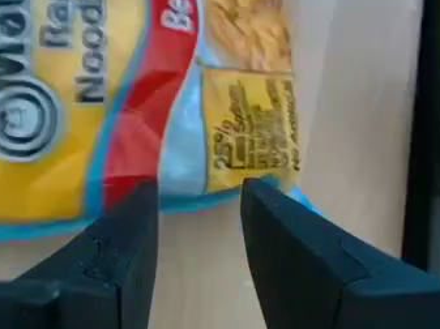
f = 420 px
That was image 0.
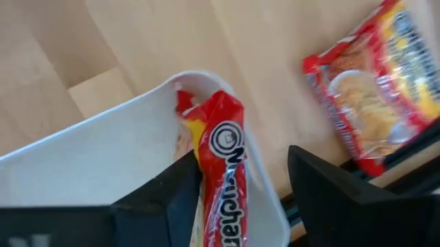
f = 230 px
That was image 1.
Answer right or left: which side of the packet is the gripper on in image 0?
Right
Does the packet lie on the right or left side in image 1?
Right
